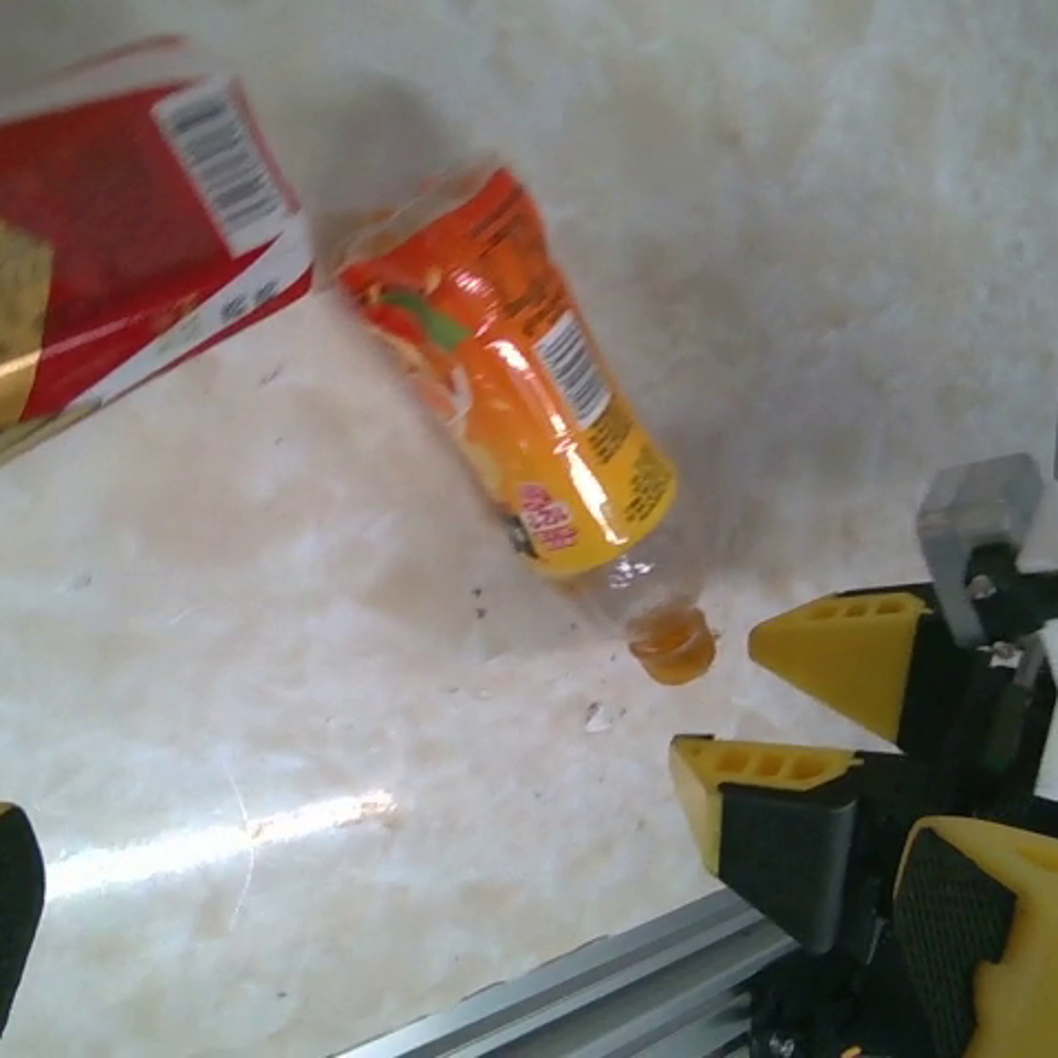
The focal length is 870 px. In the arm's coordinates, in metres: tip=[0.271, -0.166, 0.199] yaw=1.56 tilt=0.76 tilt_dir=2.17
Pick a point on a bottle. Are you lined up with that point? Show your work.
Bottle: pixel (448, 274)
Spot straight below the gripper: (58, 629)
Offset right in the picture ≈ 0.087 m
Offset up in the picture ≈ 0.098 m
Picture right, in the arm's axes = (cos(yaw), sin(yaw)) = (cos(1.56), sin(1.56)) = (0.011, 1.000)
Picture up, in the arm's axes = (-sin(yaw), cos(yaw)) = (-1.000, 0.011)
Move = offset right × picture right + offset up × picture up = 0.087 × (0.011, 1.000) + 0.098 × (-1.000, 0.011) = (-0.097, 0.088) m
New position = tip + move = (0.271, -0.166) + (-0.097, 0.088) = (0.174, -0.078) m
Length of the move = √((-0.097)² + 0.088²) = 0.131 m
Lined up (within 0.02 m)? 0.131 ≥ 0.02, so no
